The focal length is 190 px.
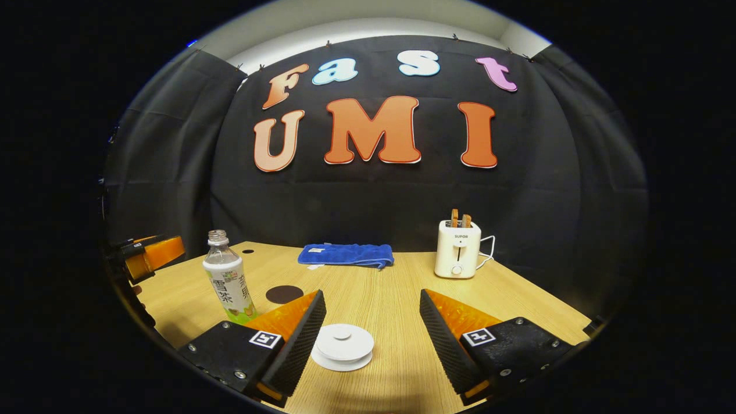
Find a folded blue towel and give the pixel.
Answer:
(346, 254)

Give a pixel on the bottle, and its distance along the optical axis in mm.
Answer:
[228,282], 157 mm

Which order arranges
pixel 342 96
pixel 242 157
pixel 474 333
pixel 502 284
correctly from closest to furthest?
1. pixel 474 333
2. pixel 502 284
3. pixel 342 96
4. pixel 242 157

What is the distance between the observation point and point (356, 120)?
2.154 feet

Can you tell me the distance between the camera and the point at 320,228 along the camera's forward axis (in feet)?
2.369

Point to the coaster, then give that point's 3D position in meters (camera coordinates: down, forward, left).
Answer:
(283, 295), at (0.223, 0.348, 0.190)

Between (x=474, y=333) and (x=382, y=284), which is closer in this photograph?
(x=474, y=333)

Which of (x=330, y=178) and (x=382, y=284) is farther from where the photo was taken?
(x=330, y=178)

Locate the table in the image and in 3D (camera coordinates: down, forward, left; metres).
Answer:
(397, 300), at (0.222, 0.346, -0.062)

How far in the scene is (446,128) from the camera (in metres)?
0.601

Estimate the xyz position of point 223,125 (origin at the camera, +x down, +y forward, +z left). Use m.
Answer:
(-0.560, 0.769, 0.864)

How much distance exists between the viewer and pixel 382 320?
273 millimetres

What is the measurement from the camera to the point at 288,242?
75.1 centimetres

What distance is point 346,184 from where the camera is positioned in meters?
0.687

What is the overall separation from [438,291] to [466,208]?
38.7cm

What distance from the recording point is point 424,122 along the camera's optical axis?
61.4cm

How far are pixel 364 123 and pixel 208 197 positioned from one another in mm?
934

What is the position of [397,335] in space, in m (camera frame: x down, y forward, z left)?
(0.228, 0.227, -0.047)

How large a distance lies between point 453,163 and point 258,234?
2.961ft

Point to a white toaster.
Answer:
(458, 249)

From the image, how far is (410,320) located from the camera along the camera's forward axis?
267mm

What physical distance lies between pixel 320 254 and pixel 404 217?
328 millimetres
